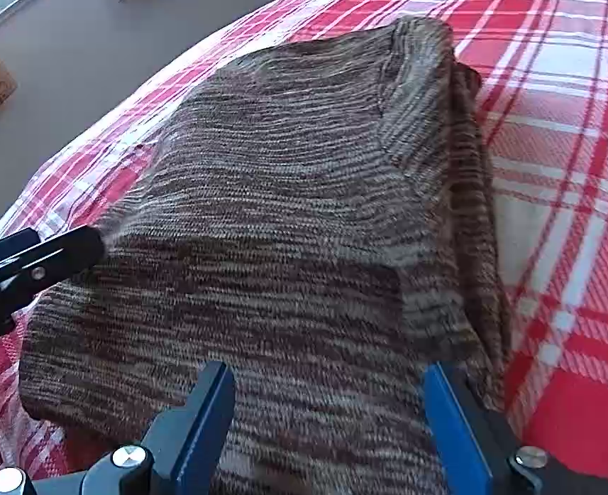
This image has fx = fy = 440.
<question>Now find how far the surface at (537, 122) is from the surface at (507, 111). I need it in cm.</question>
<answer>2.0 cm</answer>
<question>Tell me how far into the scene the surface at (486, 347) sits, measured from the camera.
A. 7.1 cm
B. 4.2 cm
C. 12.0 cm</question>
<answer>C.</answer>
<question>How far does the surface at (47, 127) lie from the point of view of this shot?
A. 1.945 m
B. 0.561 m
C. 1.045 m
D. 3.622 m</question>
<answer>C.</answer>
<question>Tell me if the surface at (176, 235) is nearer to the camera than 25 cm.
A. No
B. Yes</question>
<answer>B.</answer>
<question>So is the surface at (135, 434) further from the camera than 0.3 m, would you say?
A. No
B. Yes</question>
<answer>A.</answer>
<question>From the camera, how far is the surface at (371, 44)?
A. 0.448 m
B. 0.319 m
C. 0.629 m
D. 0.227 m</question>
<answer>D.</answer>
